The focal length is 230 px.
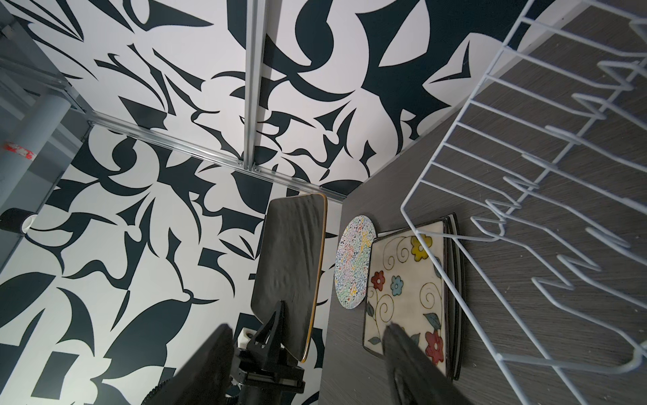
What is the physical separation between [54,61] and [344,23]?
0.741 m

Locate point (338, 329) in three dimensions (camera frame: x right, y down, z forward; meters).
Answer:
(0.088, 0.344, 0.669)

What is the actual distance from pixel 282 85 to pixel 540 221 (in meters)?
0.506

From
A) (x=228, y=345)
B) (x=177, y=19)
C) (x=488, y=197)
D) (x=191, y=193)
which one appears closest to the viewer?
(x=228, y=345)

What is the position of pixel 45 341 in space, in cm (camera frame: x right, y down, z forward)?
(-68.7, 33.2, 58.9)

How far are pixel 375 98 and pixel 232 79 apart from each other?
33.4 centimetres

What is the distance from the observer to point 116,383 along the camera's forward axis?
1.992ft

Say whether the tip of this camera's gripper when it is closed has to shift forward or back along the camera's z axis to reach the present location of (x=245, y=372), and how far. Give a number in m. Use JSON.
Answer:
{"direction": "forward", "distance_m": 0.195}

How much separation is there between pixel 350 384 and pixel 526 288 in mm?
442

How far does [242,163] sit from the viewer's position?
2.831ft

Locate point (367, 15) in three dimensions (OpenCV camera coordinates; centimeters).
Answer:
(9.6, -29.1, 37.1)

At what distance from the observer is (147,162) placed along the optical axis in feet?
2.590

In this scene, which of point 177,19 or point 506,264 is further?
point 177,19

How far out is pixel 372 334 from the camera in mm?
444

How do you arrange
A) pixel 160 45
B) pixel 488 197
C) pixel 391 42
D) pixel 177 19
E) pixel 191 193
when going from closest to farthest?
1. pixel 488 197
2. pixel 391 42
3. pixel 177 19
4. pixel 160 45
5. pixel 191 193

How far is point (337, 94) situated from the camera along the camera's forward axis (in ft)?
1.704

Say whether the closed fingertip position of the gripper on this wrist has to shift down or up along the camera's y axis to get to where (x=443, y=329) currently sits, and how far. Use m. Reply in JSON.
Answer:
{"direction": "down", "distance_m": 0.103}

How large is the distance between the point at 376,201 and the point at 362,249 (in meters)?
0.135

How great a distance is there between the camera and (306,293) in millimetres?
313

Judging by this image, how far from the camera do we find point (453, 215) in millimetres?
350

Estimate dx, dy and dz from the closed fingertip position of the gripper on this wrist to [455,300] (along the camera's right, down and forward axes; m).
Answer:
(0.203, 0.072, 0.217)

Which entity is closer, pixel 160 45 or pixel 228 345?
pixel 228 345

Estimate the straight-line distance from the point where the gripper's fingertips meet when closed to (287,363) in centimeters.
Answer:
27.1

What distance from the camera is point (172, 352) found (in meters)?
0.662

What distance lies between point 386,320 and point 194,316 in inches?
23.01

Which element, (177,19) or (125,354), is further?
(125,354)

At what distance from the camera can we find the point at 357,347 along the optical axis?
552mm
